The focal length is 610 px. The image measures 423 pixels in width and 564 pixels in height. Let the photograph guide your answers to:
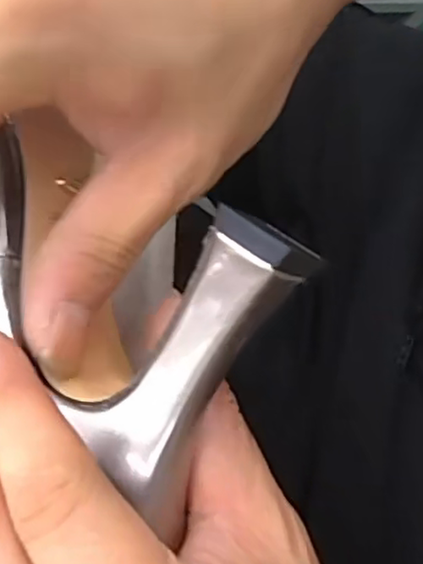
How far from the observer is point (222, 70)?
148 millimetres

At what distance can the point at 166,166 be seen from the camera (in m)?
0.154

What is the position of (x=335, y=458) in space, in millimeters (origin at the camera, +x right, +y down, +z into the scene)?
(59, 85, 366)

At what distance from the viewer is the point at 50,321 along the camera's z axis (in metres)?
0.152

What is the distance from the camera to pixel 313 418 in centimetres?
36.9

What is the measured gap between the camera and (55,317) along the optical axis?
0.152 meters

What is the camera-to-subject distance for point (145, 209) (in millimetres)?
157

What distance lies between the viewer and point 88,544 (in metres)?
0.127

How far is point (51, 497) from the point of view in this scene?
12.9cm

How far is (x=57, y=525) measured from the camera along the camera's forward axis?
0.128 meters
